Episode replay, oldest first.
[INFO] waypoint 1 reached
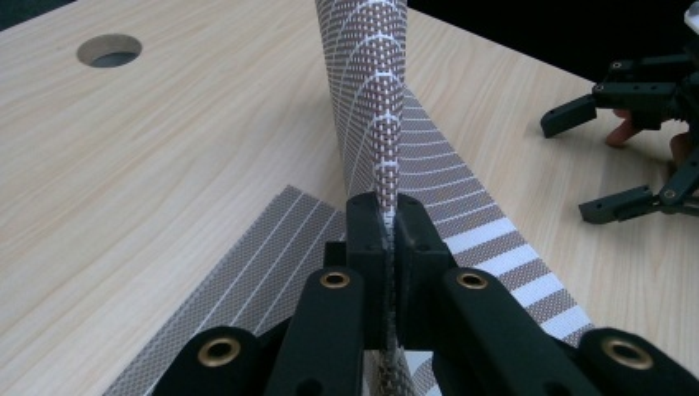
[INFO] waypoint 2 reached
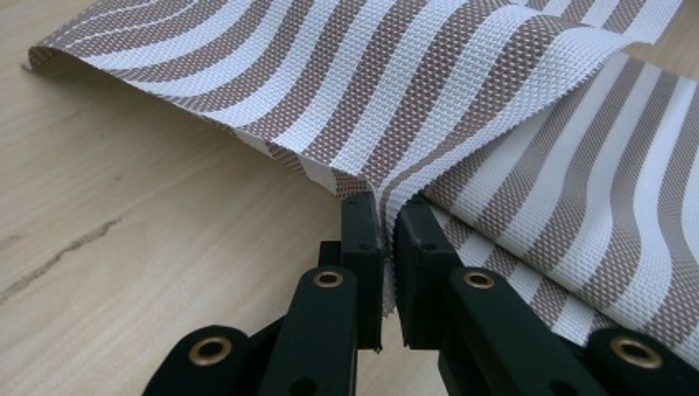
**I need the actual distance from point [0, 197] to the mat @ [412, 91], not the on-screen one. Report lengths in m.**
0.202 m

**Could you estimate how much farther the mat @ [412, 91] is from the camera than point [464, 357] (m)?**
0.084 m

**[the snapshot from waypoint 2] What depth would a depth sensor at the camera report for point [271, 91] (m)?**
0.184 m

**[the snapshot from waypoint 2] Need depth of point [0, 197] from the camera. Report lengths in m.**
0.172 m

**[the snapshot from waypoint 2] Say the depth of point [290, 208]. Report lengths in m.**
0.176 m

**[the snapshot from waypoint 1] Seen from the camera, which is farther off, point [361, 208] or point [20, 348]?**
point [20, 348]

